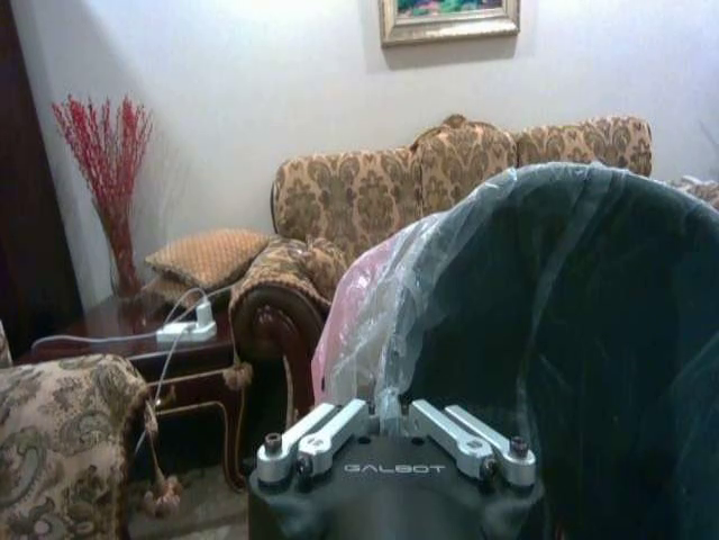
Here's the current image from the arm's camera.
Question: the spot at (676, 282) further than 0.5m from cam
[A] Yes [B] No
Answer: B

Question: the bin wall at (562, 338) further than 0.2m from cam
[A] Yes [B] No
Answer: A

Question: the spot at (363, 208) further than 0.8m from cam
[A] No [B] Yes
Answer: B

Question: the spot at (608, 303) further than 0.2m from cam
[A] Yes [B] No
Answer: A

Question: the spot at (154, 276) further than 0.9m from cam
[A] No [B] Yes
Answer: B

